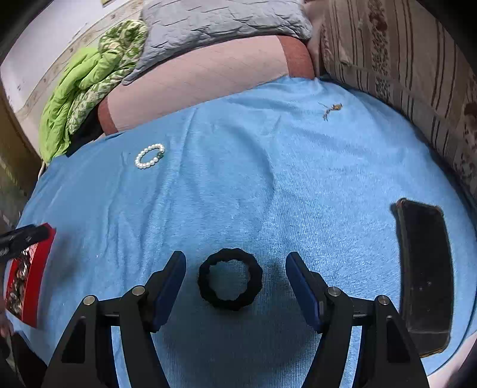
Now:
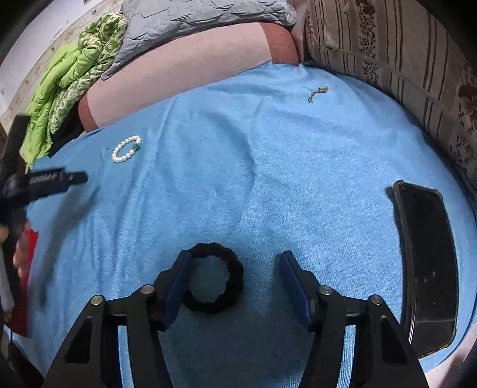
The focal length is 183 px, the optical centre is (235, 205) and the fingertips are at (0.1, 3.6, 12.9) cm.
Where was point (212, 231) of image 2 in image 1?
[234, 238]
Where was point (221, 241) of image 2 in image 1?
[243, 247]
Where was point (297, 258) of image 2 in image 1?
[308, 263]
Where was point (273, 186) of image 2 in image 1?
[290, 201]
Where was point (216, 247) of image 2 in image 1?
[238, 252]
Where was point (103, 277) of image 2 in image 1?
[127, 276]
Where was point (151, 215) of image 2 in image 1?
[176, 221]
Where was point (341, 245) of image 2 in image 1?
[347, 254]
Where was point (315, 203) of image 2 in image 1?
[326, 217]
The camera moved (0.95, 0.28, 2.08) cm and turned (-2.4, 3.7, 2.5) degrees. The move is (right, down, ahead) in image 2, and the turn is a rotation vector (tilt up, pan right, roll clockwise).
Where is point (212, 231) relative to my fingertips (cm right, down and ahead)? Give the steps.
Same point in image 1: (234, 238)
Lens distortion: too large to triangulate
Depth by eye: about 15.3 cm
Right of the camera = (x - centre x) * depth / focal length = (212 - 235) * 15.3 / 183 = -1.9 cm
Down from the camera = (y - centre y) * depth / focal length = (231 - 205) * 15.3 / 183 = 2.2 cm
Offset = (right, down, depth) - fingertips = (-1.9, 2.2, 15.3) - (0.1, 3.6, 12.9) = (-2.0, -1.4, 2.4) cm
If I closed now, would that point be between the fingertips? no
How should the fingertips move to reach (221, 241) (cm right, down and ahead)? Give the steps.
Same point in image 1: (243, 247)
Lens distortion: small
With the camera's turn undone = (243, 247) rotated by (2.4, -3.7, -2.5) degrees = (233, 239)
Shift in x = 233 - 221 = 12 px
Pixels from centre = 233 - 235 = -2 px
Depth = (focal length * move right - pixels from centre * move ahead) / shift = (183 * 0.95 - (-2) * 2.08) / 12 = (173.85 - (-4.16)) / 12 = 178.01 / 12 = 14.8 cm
Right of the camera = (x - centre x) * depth / focal length = (221 - 235) * 14.8 / 183 = -1.1 cm
Down from the camera = (y - centre y) * depth / focal length = (241 - 205) * 14.8 / 183 = 2.9 cm
Offset = (right, down, depth) - fingertips = (-1.1, 2.9, 14.8) - (0.1, 3.6, 12.9) = (-1.2, -0.7, 1.9) cm
If I closed now, would that point be between the fingertips? no
